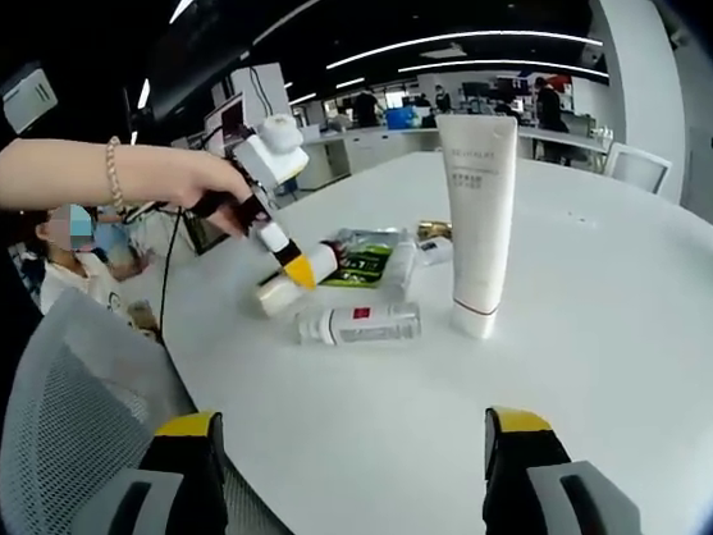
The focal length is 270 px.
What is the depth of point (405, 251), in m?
0.329
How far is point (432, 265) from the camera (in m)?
0.342
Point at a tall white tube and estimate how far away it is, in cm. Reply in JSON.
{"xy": [478, 141], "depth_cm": 14.3}
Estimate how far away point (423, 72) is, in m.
4.248
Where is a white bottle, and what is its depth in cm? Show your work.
Location: (378, 323)
Edge pixels: (299, 328), (419, 320)
Apparent size = √((419 - 299)² + (328 - 320)²) = 120 px
Physical size ≈ 11.7 cm
Depth = focal length × physical size / apparent size = 270 × 11.7 / 120 = 26.3 cm
